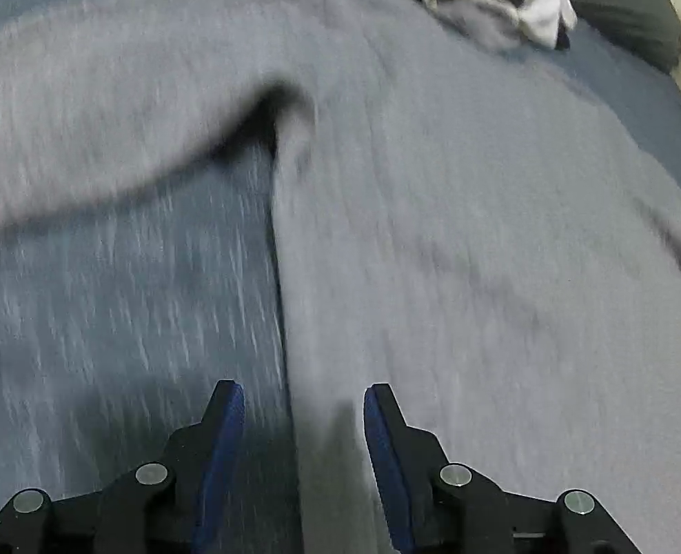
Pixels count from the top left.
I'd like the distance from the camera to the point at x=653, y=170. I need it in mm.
It's about 427 mm away.
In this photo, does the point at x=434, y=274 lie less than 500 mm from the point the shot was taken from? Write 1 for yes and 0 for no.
1
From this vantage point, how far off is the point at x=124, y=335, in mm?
The point at x=124, y=335 sits about 137 mm away.
